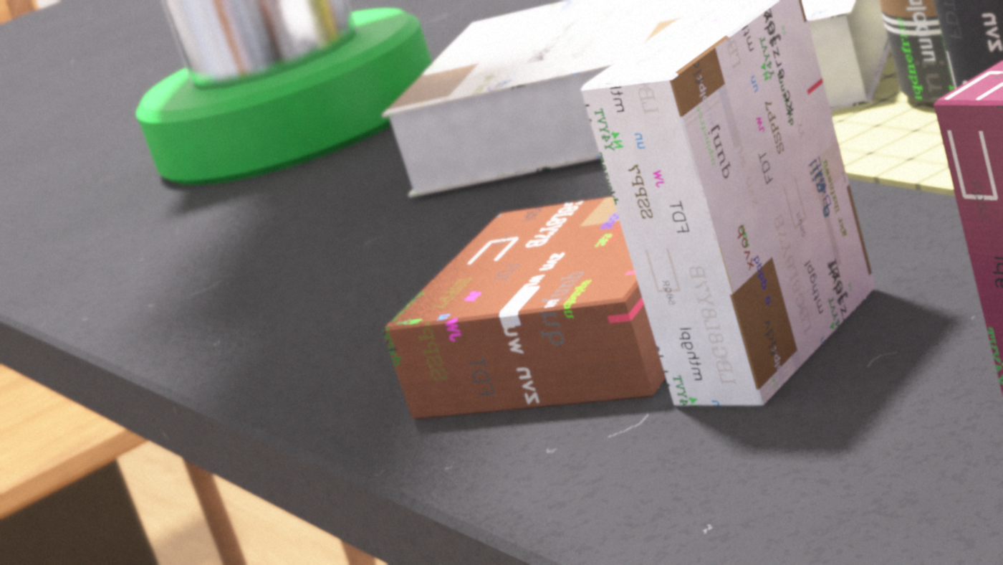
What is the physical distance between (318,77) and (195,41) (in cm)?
6.5

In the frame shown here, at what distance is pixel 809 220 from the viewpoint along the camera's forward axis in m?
0.509

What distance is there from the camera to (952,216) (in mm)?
571

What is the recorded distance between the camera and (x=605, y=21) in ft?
2.537

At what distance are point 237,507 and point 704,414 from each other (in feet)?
7.902

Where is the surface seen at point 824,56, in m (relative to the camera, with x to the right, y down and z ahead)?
(0.110, -0.077, 0.686)

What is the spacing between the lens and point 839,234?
522 millimetres

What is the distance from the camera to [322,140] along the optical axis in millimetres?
851

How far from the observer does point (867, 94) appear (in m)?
0.691

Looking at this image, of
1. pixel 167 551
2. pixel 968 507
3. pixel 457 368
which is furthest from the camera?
pixel 167 551

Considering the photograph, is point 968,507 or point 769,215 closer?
point 968,507

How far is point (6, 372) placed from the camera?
2176 mm

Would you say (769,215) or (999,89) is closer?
(999,89)

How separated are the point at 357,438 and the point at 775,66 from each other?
0.152 meters

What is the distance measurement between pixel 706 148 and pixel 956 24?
140mm

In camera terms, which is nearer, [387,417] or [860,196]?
[387,417]

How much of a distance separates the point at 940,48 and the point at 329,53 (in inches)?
12.59

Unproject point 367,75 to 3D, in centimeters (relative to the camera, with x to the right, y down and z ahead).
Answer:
(-5.7, -8.8, 85.6)

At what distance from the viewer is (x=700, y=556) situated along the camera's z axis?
42.8cm

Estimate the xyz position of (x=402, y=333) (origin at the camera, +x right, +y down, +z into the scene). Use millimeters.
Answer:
(-27, 14, 537)

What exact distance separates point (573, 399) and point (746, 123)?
0.289ft

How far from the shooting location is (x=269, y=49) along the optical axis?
2.837 ft

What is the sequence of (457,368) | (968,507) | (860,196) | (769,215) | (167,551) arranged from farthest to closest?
(167,551)
(860,196)
(457,368)
(769,215)
(968,507)
